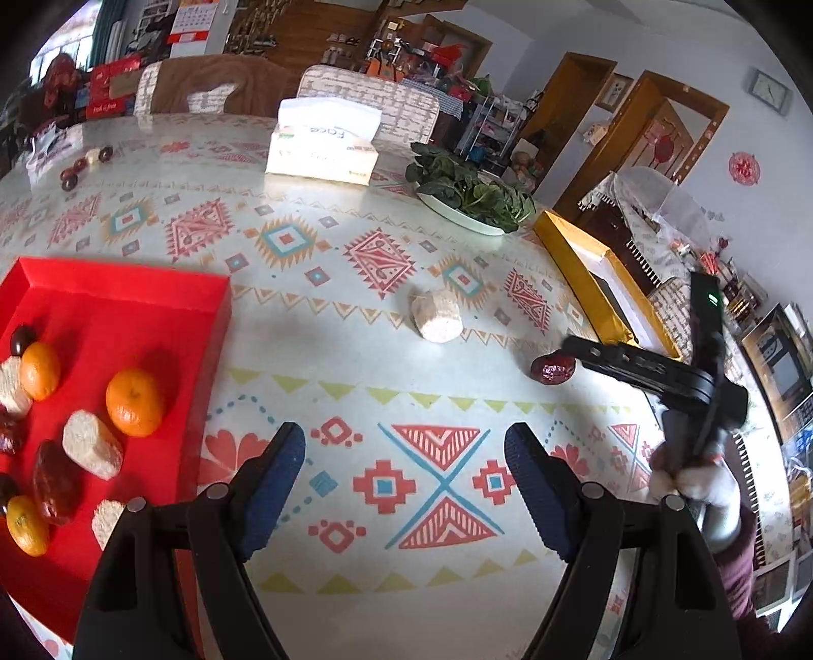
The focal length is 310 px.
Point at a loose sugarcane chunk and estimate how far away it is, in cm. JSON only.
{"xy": [436, 315], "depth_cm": 23.0}
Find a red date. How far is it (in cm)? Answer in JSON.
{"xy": [553, 368], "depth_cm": 25.3}
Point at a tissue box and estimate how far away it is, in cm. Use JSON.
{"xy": [322, 145], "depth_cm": 31.5}
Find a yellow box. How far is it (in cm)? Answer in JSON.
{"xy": [594, 284], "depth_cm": 38.7}
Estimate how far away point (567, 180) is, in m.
2.382
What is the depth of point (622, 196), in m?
1.318
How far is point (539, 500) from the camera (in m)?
0.079
